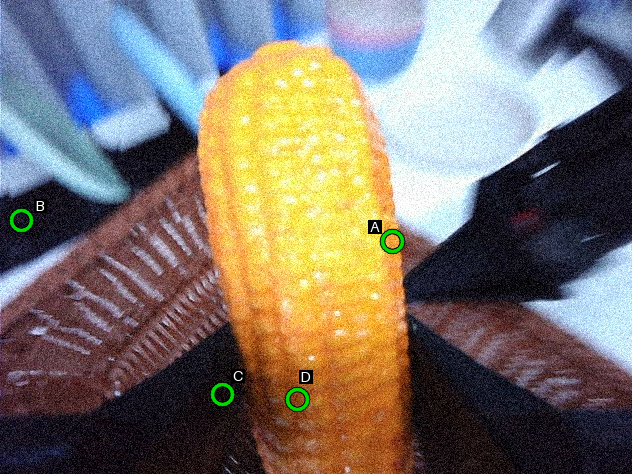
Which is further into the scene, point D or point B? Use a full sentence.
Ranking point D and point B by depth, the farther comes out as point B.
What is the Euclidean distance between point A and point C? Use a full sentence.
The estimated distance from point C to point A is 5.2 centimetres.
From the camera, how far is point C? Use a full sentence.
The depth at point C is 10.2 centimetres.
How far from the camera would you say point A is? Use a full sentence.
Seen from the camera, point A lies at a depth of 10.5 centimetres.
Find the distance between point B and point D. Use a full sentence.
The straight-line distance between point B and point D is 54.8 centimetres.
